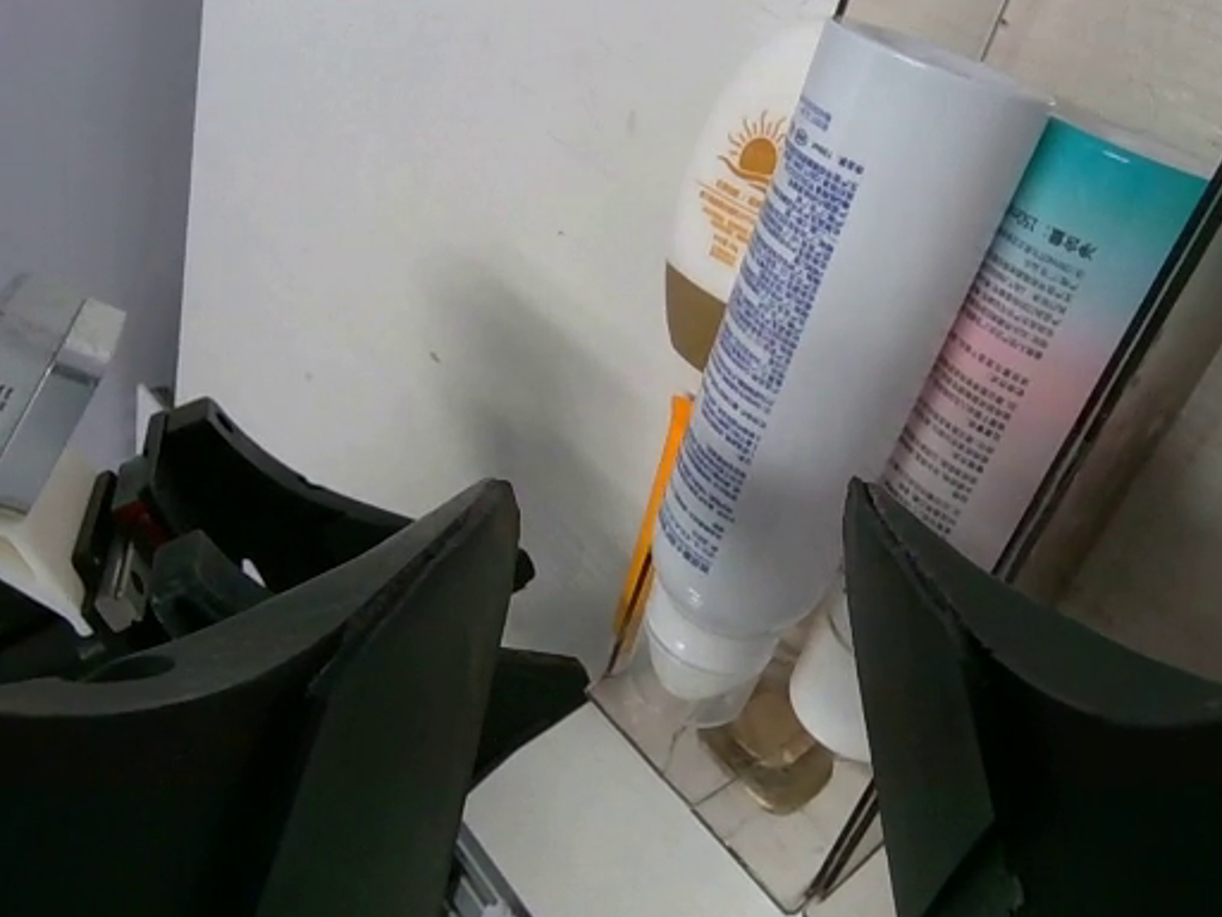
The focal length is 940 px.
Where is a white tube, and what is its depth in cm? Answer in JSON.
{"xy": [912, 137], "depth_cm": 15.5}
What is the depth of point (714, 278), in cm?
25.3
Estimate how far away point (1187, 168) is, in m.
0.162
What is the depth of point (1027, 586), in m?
0.223
